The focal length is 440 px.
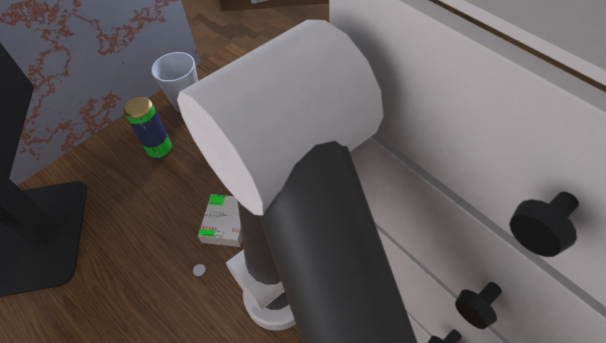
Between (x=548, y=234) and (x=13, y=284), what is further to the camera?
(x=13, y=284)

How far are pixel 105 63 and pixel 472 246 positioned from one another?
109.3 centimetres

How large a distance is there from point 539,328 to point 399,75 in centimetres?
19.1

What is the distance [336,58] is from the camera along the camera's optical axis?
0.229 metres

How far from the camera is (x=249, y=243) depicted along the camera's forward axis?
425 mm

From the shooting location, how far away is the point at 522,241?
8.09 inches

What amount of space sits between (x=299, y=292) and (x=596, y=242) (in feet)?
0.482

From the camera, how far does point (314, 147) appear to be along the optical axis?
0.744 ft

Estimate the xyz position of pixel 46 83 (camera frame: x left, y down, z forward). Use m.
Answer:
(0.614, -0.211, 1.042)

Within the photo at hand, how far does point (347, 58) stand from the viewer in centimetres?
23.1

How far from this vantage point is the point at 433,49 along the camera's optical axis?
0.715 ft

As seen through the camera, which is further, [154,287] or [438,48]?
[154,287]

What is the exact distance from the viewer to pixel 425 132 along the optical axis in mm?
262

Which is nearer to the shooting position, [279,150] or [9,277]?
[279,150]

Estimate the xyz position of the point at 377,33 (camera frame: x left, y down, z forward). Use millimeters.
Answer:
(-42, -77, 244)

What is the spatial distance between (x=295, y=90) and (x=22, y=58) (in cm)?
99.9

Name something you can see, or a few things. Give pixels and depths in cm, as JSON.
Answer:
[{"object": "can", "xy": [148, 127], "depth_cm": 82.4}, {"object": "cup", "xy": [175, 71], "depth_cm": 96.0}, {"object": "box", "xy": [221, 222], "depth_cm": 77.6}]

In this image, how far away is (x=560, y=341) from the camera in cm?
27.6
